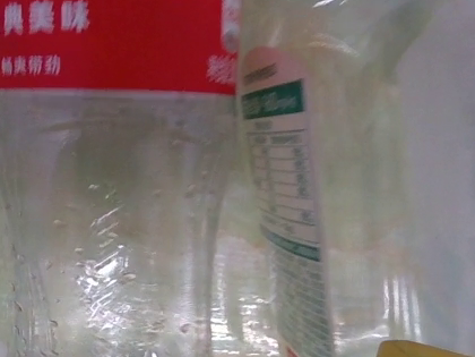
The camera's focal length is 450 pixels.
Compared with the fingertips, the red label seen at <83, 6> sits off to the side by 0.020 m left.
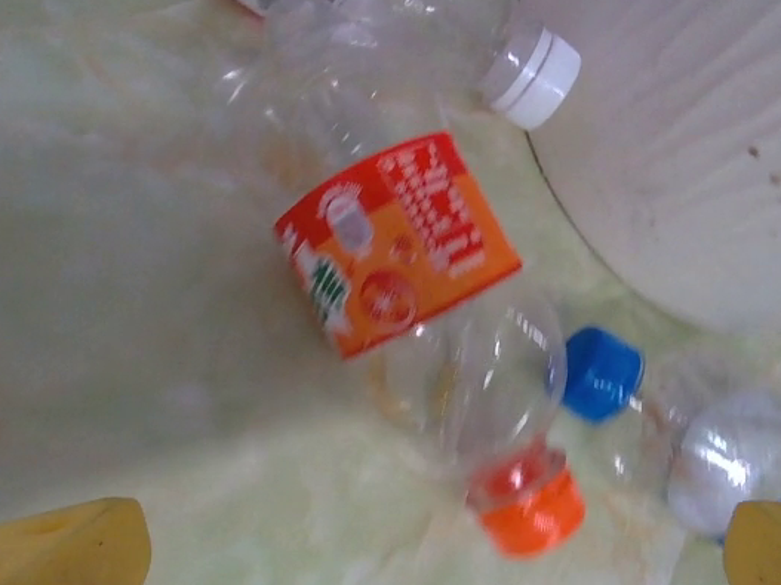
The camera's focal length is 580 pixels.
Compared with the fingertips, the blue-capped bottle seen at <719, 442> sits off to the side by 0.095 m right.
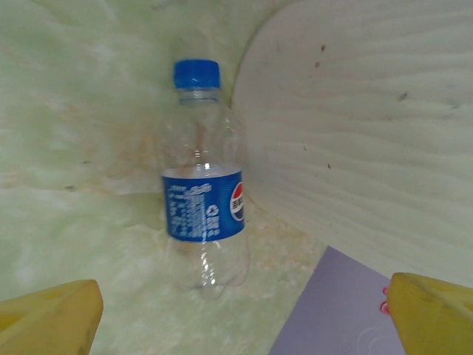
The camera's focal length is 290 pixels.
Compared with the fingertips, the blue cap seen at <193, 73> sits off to the side by 0.030 m left.
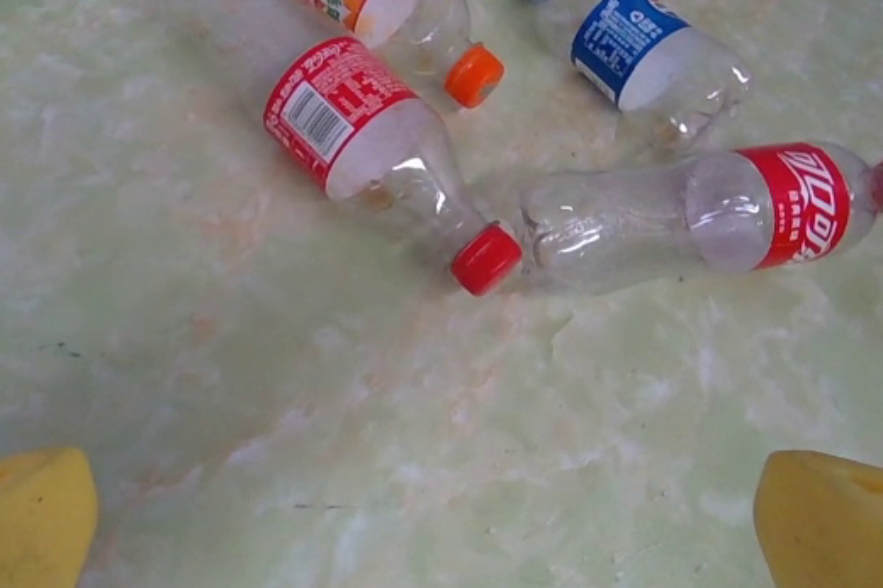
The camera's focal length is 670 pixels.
Compared with the fingertips, the long bottle seen at <372, 145> sits off to the side by 0.023 m left.
